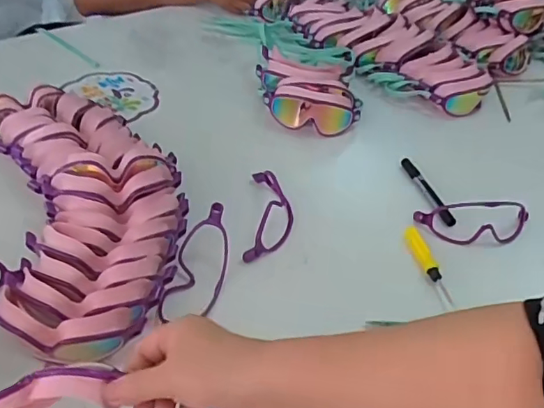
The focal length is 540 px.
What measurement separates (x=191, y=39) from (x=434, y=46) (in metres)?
0.455

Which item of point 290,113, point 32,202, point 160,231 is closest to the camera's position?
point 160,231

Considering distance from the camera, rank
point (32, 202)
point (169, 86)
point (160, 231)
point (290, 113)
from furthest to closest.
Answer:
point (169, 86)
point (290, 113)
point (32, 202)
point (160, 231)

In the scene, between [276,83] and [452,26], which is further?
[452,26]

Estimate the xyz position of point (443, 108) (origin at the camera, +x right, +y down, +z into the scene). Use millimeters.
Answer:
(294, -163, 930)

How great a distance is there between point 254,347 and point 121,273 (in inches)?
8.65

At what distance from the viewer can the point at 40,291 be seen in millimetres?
518

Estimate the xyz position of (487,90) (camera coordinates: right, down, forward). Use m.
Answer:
(0.372, -0.196, 0.939)

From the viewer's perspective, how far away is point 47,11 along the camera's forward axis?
200.1cm

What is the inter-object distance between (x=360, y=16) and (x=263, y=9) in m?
0.219

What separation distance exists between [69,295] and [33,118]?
315 mm

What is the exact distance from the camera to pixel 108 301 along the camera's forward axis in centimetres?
52.3

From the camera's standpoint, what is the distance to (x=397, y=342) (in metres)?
0.368

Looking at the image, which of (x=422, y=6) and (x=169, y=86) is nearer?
(x=169, y=86)

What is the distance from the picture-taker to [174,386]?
15.09 inches

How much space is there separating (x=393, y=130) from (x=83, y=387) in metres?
0.658

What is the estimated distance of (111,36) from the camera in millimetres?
1027

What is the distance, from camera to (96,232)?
0.578m

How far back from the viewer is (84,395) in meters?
0.398

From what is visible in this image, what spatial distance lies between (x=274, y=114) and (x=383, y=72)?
0.249 m

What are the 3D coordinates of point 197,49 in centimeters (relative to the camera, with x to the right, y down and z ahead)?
(-13.8, -28.6, 101.3)

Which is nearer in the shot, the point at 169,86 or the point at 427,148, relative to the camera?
the point at 427,148

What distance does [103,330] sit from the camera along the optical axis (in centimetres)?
49.9
